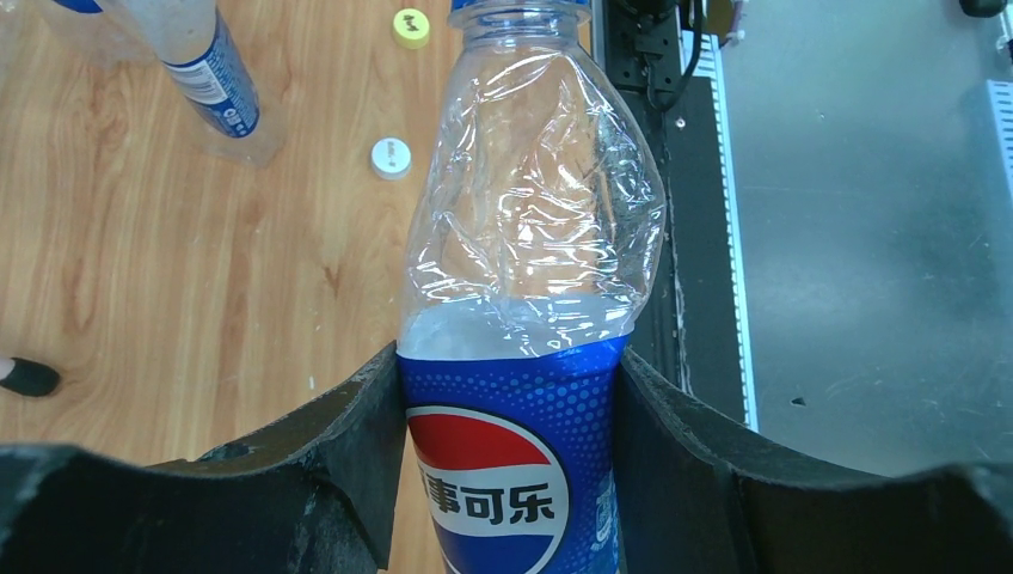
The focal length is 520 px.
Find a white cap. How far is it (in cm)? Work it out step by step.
Location: (392, 154)
Edge pixels: (391, 138), (391, 179)
Apparent size = 179 - 138 = 41 px
Actual size ≈ 3.2 cm
Distance = focal length × actual size / apparent size = 520 × 3.2 / 41 = 40.6 cm
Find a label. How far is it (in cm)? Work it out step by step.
Location: (213, 78)
Edge pixels: (189, 100), (244, 65)
Apparent size = √((244 - 189)² + (100 - 65)²) = 65 px
Actual size ≈ 3.6 cm
Distance = focal length × actual size / apparent size = 520 × 3.6 / 65 = 28.8 cm
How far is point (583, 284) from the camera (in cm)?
11.4
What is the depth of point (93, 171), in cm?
35.3
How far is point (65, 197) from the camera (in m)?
0.346
